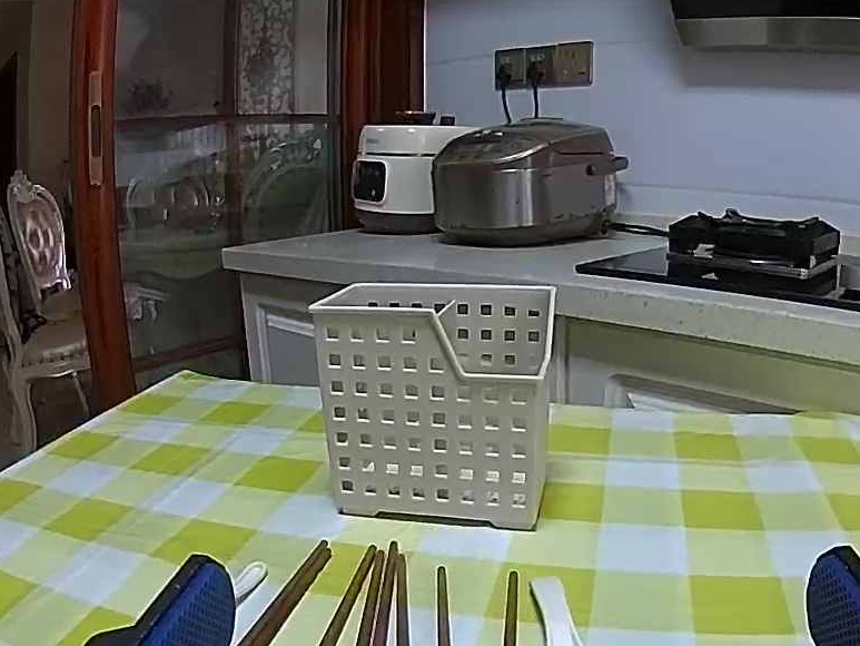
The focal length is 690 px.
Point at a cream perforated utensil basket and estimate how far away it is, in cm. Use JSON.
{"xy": [436, 412], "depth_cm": 43.2}
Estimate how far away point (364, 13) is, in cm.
153.0
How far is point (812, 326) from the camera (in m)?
0.63
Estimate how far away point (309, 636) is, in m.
0.34
